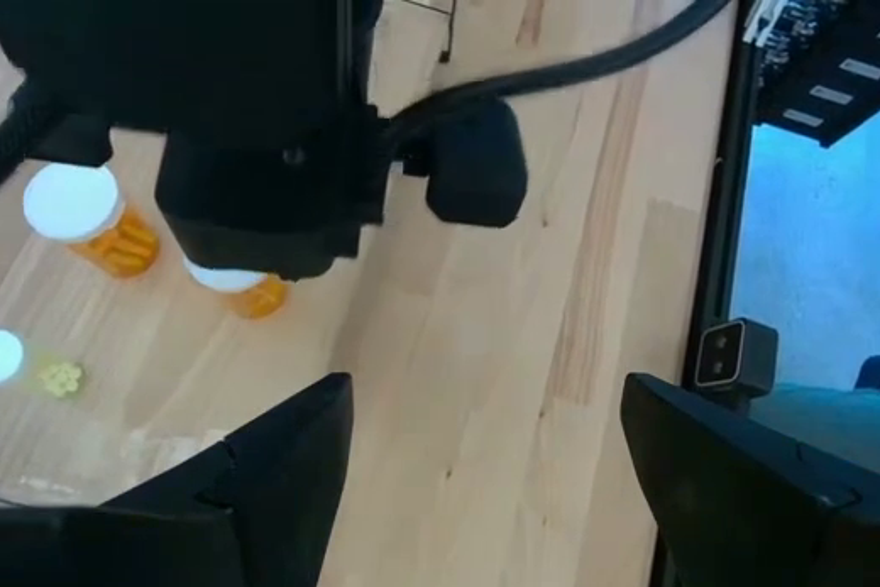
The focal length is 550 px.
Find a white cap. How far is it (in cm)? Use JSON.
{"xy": [70, 195], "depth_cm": 27.4}
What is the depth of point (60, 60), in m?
0.10
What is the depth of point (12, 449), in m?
0.30
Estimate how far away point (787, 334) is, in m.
1.33
